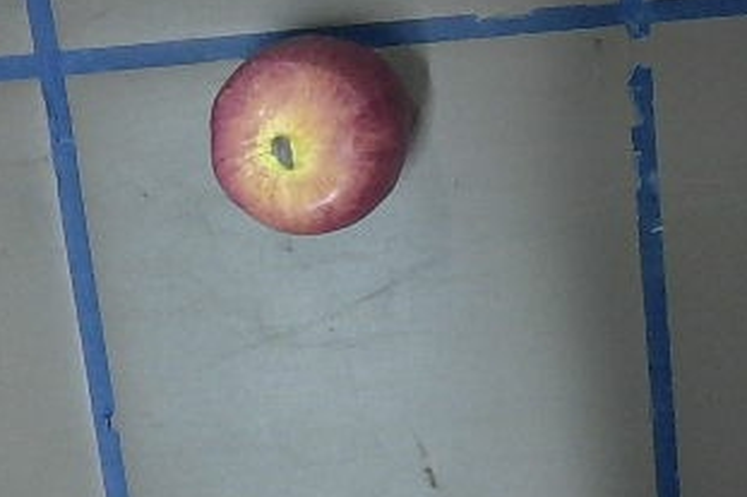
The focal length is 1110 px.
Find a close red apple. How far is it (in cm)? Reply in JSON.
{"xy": [315, 116], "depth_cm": 40.0}
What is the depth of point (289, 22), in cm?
45.2
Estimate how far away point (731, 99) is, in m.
0.45
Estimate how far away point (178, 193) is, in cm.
46.5
